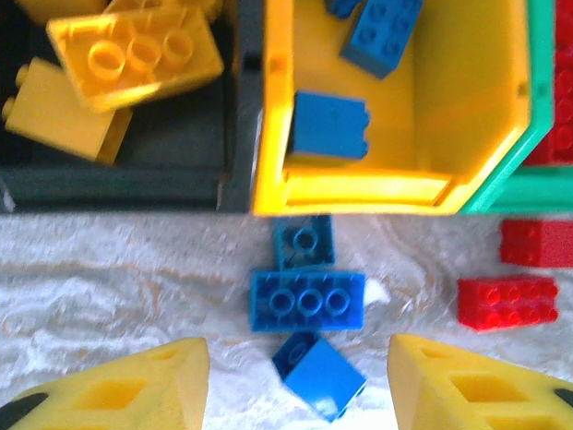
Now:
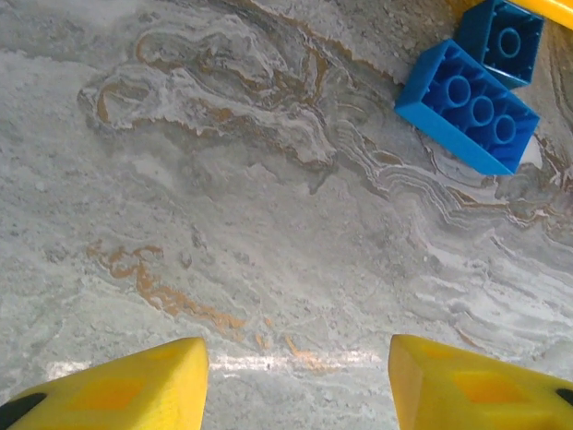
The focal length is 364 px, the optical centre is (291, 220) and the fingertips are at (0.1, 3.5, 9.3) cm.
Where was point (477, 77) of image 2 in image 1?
[296, 280]
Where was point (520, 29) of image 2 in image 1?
[314, 224]
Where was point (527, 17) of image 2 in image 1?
[313, 216]
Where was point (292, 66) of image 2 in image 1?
[130, 299]
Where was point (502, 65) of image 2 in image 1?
[306, 258]
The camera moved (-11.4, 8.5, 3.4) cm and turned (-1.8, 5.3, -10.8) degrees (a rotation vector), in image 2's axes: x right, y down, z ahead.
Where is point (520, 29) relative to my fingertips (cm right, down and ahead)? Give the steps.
Match in image 1: (314, 224)
Lens distortion: small
Corrected for the turn = (314, 224) rotated by (1.8, -5.3, 10.8) degrees = (280, 214)
Shift in x = 280 − 520 = -240 px
Pixels from centre = 280 − 291 = -11 px
Depth = (focal length × move right − pixels from centre × move ahead) / shift = (364 × (-11.4) − (-11) × 3.4) / (-240) = (-4149.6 − (-37.4)) / (-240) = -4112.2 / (-240) = 17.1 cm
Right of the camera ≈ 11.0 cm
Down from the camera ≈ -9.1 cm
From the fingertips = (right, down, depth) − fingertips = (11.0, -9.1, 17.1) − (0.1, 3.5, 9.3) = (10.9, -12.6, 7.8) cm
Would closing now pinch that exact spot? no
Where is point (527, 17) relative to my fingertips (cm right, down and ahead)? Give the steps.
Match in image 1: (313, 216)
Lens distortion: small
Corrected for the turn = (313, 216) rotated by (1.8, -5.3, 10.8) degrees = (281, 206)
Shift in x = 281 − 527 = -246 px
Pixels from centre = 281 − 291 = -10 px
Depth = (focal length × move right − pixels from centre × move ahead) / shift = (364 × (-11.4) − (-10) × 3.4) / (-246) = (-4149.6 − (-34)) / (-246) = -4115.6 / (-246) = 16.7 cm
Right of the camera ≈ 11.0 cm
Down from the camera ≈ -9.5 cm
From the fingertips = (right, down, depth) − fingertips = (11.0, -9.5, 16.7) − (0.1, 3.5, 9.3) = (10.9, -13.0, 7.4) cm
Would closing now pinch that exact spot? no
